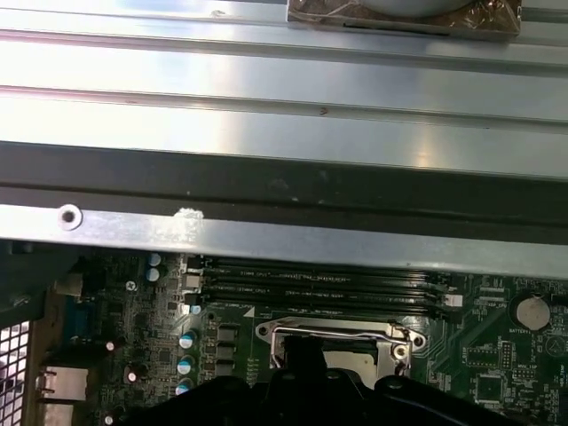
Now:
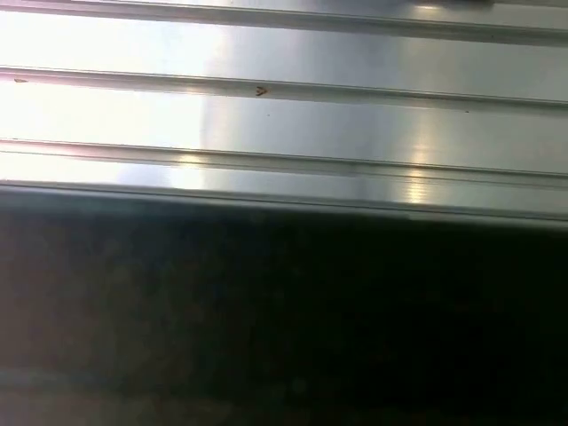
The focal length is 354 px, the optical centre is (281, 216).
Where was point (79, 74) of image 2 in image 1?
[183, 97]
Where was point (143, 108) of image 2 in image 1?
[233, 124]
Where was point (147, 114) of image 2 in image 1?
[237, 129]
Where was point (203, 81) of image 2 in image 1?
[281, 103]
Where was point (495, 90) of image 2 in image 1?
[510, 112]
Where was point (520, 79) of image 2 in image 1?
[530, 103]
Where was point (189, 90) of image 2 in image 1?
[270, 110]
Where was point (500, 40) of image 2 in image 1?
[514, 72]
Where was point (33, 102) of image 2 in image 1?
[146, 119]
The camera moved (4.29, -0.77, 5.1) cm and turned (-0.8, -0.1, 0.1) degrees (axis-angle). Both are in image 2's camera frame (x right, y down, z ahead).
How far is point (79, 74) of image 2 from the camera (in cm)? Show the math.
Match in image 1: (183, 97)
Lens distortion: small
Without the rotation = (183, 97) rotated by (0.8, 0.1, -0.1) degrees = (183, 92)
Shift in x = 183 - 79 = 104 px
Pixels from centre = 183 - 281 = -98 px
Depth = (focal length × move right - pixels from centre × move ahead) / shift = (354 × 4.29 - (-98) × 5.1) / 104 = (1518.66 - (-499.8)) / 104 = 2018.46 / 104 = 19.4 cm
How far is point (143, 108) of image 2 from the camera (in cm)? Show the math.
Match in image 1: (233, 124)
Lens distortion: small
Without the rotation = (233, 124) rotated by (0.8, 0.1, -0.1) degrees = (233, 119)
Shift in x = 233 - 143 = 90 px
Pixels from centre = 233 - 281 = -48 px
Depth = (focal length × move right - pixels from centre × move ahead) / shift = (354 × 4.29 - (-48) × 5.1) / 90 = (1518.66 - (-244.8)) / 90 = 1763.46 / 90 = 19.6 cm
